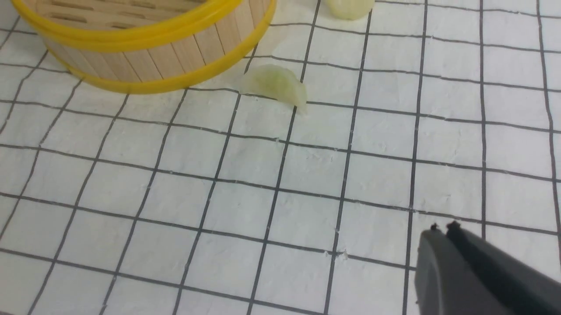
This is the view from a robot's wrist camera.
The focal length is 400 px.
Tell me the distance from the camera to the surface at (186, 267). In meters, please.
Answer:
0.283 metres
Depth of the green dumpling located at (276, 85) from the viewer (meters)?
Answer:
0.334 metres
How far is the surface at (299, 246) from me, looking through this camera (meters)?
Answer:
0.283 metres
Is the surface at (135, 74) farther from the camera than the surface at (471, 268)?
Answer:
yes
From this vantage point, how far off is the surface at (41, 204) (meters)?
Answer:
0.315 metres
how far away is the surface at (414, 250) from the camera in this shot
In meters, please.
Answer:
0.276 metres
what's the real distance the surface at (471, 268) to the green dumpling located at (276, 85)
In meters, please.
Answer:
0.266 metres
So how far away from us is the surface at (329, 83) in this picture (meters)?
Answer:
0.346 metres
